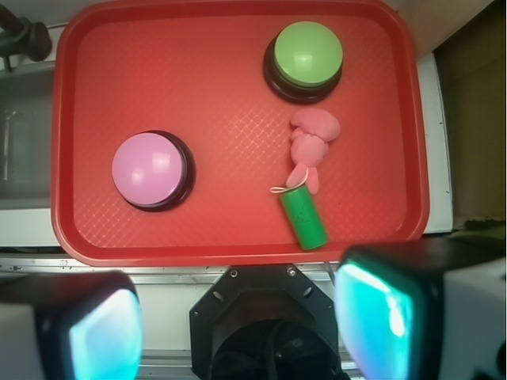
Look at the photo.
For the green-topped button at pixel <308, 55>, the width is 7.1 cm.
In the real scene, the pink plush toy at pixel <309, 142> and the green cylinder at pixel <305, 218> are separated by 7.4 cm, point to point.
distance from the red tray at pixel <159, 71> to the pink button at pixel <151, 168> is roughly 11.9 cm
